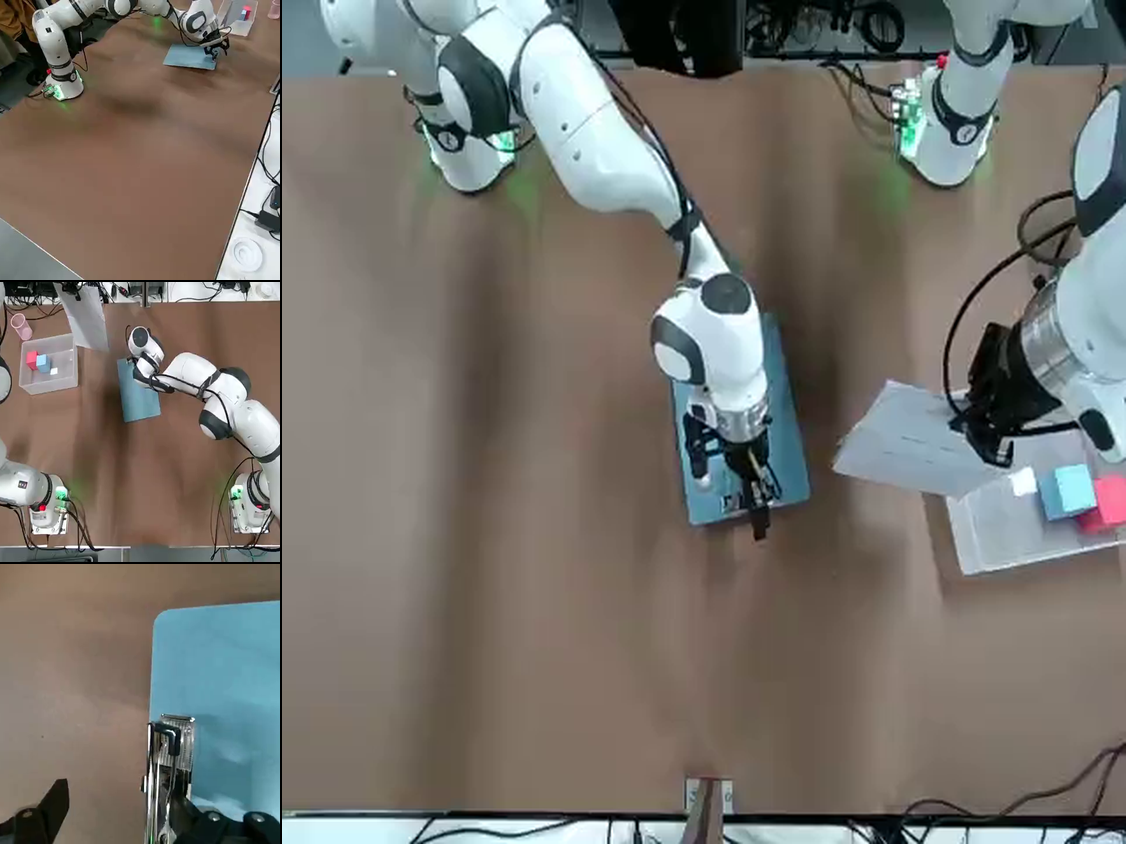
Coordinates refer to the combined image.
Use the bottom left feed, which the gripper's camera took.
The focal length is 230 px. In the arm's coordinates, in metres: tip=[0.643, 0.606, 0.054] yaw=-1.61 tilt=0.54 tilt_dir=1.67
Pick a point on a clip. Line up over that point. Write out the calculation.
Clip: pixel (176, 738)
Going straight down, the gripper lands at: (147, 760)
Error right in the image ≈ 0.038 m
Error up in the image ≈ 0.038 m
Image right, in the arm's axes = (cos(yaw), sin(yaw)) = (cos(-1.61), sin(-1.61)) = (-0.039, -0.999)
Image up, in the arm's axes = (-sin(yaw), cos(yaw)) = (0.999, -0.039)
Move = error right × image right + error up × image up = 0.038 × (-0.039, -0.999) + 0.038 × (0.999, -0.039) = (0.036, -0.039) m
Target = tip + move = (0.643, 0.606) + (0.036, -0.039) = (0.679, 0.567) m
Distance to move = √(0.036² + (-0.039)²) = 0.053 m
Lined up before moving (within 0.02 m)? 0.053 ≥ 0.02, so no
